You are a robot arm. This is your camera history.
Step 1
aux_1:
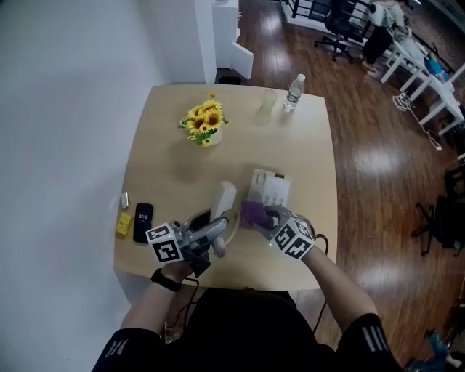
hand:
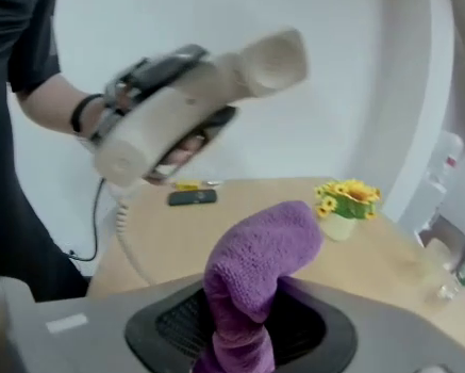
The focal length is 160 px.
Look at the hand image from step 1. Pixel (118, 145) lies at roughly 4.8 inches from the camera.
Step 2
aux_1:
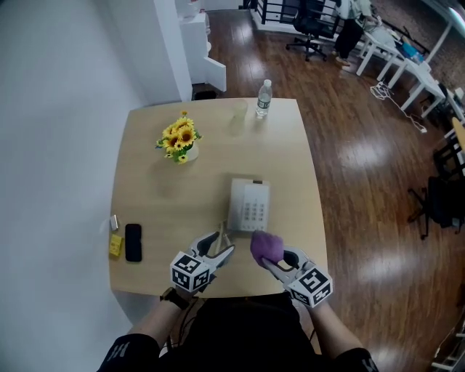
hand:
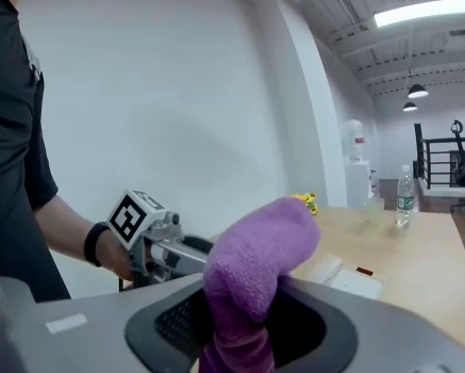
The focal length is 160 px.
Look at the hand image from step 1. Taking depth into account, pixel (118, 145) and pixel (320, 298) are 6.9 inches apart.
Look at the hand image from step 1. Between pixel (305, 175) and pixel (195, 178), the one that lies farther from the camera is pixel (305, 175).
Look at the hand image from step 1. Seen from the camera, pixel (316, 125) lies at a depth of 27.5 inches.
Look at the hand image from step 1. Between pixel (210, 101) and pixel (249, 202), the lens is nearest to pixel (210, 101).
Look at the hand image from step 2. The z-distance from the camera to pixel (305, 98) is 41.5 inches.
